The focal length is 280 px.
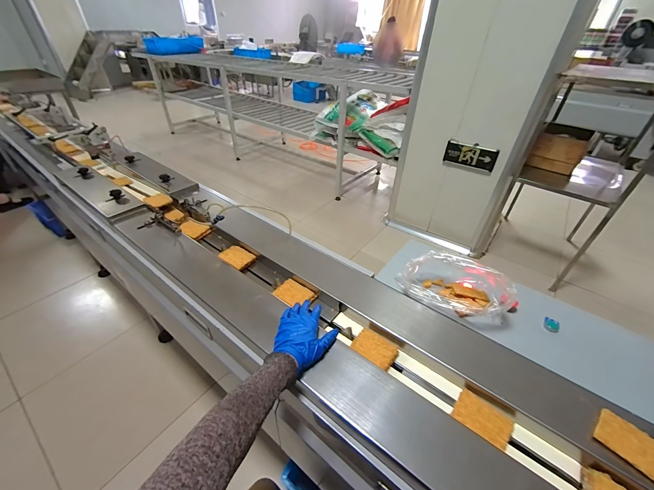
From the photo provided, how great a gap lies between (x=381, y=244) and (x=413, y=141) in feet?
2.573

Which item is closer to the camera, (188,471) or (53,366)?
(188,471)

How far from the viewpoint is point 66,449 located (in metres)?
1.226

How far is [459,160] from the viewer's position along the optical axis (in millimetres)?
1834

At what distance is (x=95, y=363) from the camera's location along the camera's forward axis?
4.605 ft

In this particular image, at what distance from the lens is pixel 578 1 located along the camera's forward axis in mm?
1250

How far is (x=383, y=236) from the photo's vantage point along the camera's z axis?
7.620 feet

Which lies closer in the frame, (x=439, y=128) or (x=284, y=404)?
(x=284, y=404)

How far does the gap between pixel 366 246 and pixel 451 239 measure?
66.0 centimetres

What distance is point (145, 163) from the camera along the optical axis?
1.270 meters

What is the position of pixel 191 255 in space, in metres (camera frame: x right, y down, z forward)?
(-0.424, 0.035, 0.884)

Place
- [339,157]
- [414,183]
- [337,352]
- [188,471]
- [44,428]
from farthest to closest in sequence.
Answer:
[339,157]
[414,183]
[44,428]
[337,352]
[188,471]

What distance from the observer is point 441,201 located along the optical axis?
6.747ft

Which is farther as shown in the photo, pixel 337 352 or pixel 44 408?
pixel 44 408

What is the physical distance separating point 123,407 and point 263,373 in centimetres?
137.1

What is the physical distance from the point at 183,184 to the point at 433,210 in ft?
5.618

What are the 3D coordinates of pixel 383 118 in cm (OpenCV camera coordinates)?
(45.3, -101.2, 224.1)

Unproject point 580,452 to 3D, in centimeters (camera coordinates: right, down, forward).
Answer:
(43.2, 35.4, 47.6)

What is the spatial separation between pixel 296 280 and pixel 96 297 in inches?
62.43

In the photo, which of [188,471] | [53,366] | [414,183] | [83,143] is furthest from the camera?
[414,183]

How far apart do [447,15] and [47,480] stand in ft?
9.483

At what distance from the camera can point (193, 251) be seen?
0.887 metres

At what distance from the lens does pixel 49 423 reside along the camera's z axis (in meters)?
1.249
